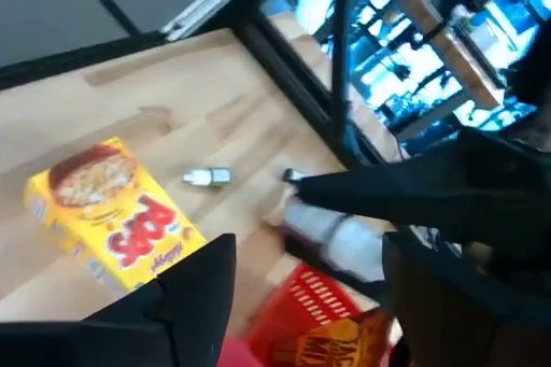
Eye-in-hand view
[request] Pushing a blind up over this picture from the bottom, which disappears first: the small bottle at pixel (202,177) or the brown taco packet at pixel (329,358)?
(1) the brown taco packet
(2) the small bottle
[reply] 1
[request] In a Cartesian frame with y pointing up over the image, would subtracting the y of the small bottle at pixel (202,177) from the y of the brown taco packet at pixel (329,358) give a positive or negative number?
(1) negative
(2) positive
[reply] 1
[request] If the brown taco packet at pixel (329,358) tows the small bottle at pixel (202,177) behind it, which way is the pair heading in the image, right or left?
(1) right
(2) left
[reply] 1
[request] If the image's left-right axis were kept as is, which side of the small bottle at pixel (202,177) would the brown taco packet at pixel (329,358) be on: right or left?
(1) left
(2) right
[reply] 2
